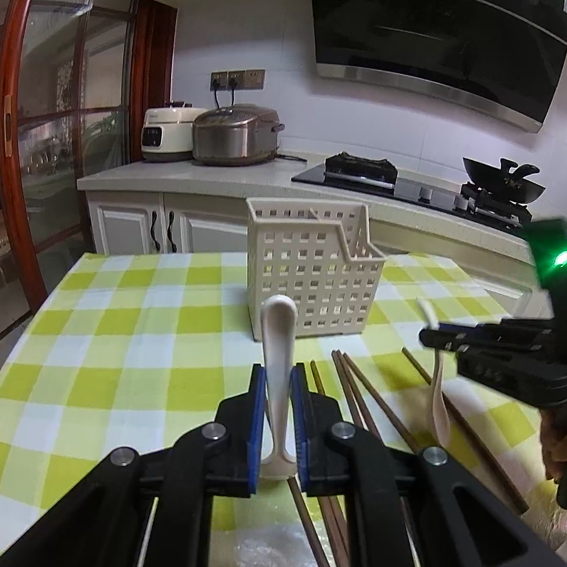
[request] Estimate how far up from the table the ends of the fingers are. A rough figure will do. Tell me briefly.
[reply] The drop is 0.13 m.
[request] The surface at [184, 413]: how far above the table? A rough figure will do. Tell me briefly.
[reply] It's 0.00 m up.
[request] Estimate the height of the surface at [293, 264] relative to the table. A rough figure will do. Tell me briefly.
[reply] Its height is 0.10 m.
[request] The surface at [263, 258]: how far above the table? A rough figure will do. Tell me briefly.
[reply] It's 0.11 m up.
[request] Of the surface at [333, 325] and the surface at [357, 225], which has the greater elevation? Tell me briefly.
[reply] It's the surface at [357, 225].
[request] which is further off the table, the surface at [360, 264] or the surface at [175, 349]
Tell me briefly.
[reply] The surface at [360, 264] is higher.
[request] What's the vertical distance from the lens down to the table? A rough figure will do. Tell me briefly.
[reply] The camera is at 0.23 m.
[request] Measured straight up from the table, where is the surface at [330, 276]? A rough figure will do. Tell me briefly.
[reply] It's 0.09 m up.
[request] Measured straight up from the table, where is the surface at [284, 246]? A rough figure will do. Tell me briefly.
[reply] Its height is 0.12 m.
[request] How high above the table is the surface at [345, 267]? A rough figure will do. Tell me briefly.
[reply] Its height is 0.09 m.
